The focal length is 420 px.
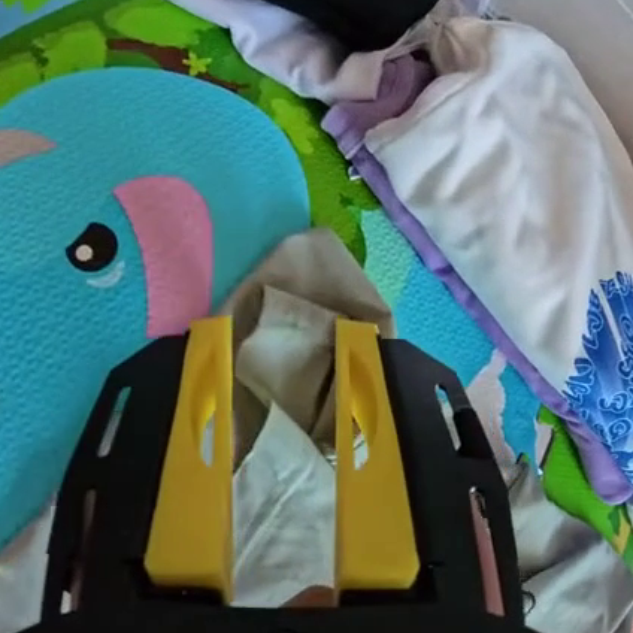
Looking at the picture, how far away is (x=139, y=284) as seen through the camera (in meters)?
0.204

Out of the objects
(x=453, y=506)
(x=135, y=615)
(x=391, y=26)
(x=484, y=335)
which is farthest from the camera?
(x=484, y=335)

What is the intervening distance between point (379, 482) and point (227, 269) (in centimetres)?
17.5

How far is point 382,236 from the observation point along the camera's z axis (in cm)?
27.7

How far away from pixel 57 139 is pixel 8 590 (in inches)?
9.48

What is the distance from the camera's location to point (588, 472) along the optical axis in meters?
0.297

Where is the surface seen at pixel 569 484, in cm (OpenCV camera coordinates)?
(21.7, 13.9, 30.4)

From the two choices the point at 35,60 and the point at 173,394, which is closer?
the point at 173,394

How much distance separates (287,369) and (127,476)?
0.143 metres

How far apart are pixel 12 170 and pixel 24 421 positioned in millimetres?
137

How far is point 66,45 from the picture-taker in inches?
8.48

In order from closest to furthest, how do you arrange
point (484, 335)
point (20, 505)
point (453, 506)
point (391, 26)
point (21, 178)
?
point (453, 506) → point (20, 505) → point (21, 178) → point (391, 26) → point (484, 335)

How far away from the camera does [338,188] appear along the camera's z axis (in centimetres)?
27.1

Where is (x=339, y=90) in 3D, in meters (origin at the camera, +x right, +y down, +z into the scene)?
(0.016, -0.145, 0.249)

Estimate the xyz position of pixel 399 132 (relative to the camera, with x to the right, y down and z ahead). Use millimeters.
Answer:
(46, -99, 214)

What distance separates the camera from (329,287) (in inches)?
9.45

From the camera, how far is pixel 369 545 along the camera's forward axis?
6.2 cm

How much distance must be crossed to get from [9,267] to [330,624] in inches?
8.47

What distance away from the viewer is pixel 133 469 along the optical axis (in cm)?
7.0

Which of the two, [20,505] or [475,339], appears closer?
[20,505]

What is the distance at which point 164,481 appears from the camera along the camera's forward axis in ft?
0.225

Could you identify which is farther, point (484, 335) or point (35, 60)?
point (484, 335)

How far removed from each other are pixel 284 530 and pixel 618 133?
571mm
